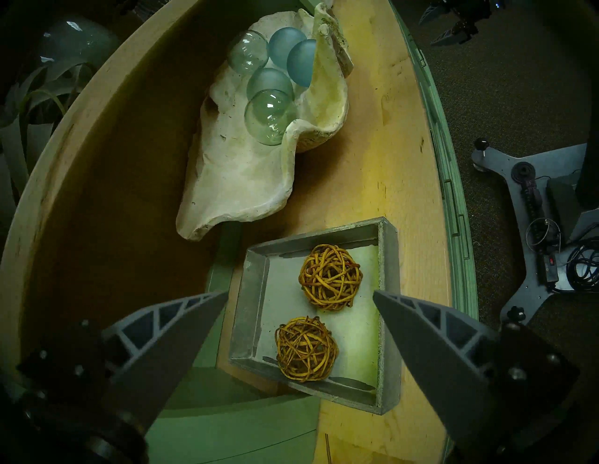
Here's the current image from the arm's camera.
Prompt: Say whether point <174, 335> sits closer to the lens than point <221, 378> does.
Response: yes

Prompt: I need to know: is point <206, 255> nearer the camera than point <423, 262> is?
Response: no

Prompt: From the camera, how far is point <356, 232>? Answer in cm.
Response: 30.0

Prompt: What's the as-the-crow-flies distance from point <485, 225> to point <174, 335>? Answer in cm.
Response: 111.0

Prompt: How much distance separates the camera from point <485, 225>? Answer in cm.
Response: 83.6

Prompt: For the log: distance between point <206, 255> and point <468, 83>? Answer in cm.
Response: 155.2

Prompt: how far point <423, 262> from point <356, 232>
Answer in cm.
Response: 9.0

